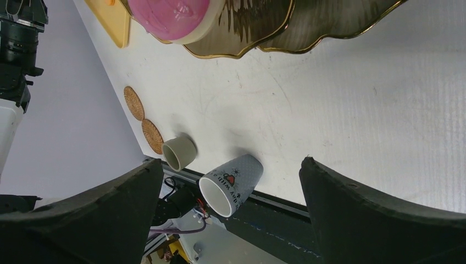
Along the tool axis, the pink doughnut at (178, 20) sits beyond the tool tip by 50 mm.
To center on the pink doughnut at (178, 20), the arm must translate left.
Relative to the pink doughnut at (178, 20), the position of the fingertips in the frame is lower.
